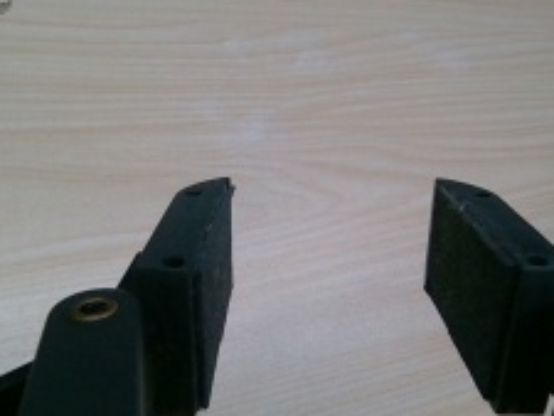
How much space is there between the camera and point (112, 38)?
0.913 feet

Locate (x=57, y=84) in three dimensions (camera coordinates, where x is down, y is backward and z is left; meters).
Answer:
(-0.056, -0.246, 0.099)

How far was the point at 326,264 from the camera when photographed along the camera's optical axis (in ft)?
0.705

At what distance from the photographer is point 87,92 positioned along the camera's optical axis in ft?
0.813

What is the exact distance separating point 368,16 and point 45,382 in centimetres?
34.7

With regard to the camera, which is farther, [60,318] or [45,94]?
[45,94]

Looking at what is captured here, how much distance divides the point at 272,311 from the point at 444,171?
5.11 inches

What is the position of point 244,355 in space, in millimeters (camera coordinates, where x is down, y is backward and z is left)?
(51, -181, 11)

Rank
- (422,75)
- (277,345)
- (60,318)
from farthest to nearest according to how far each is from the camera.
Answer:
(422,75), (277,345), (60,318)

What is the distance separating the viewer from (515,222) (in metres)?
0.090

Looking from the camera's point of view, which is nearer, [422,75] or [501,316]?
[501,316]

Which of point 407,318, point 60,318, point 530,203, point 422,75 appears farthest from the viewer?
point 422,75

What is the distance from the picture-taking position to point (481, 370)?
8.6 cm

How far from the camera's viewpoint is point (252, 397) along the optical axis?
0.173 m

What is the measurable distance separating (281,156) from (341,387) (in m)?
0.112

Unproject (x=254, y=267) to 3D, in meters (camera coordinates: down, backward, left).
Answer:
(0.023, -0.206, 0.008)

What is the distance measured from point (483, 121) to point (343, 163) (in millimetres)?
108

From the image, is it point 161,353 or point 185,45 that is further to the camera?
point 185,45

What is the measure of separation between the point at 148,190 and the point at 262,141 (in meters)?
0.062

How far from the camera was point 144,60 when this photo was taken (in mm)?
272

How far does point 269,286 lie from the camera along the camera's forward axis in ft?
0.663

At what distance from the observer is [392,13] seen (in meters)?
0.371

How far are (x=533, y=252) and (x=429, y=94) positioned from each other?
253mm
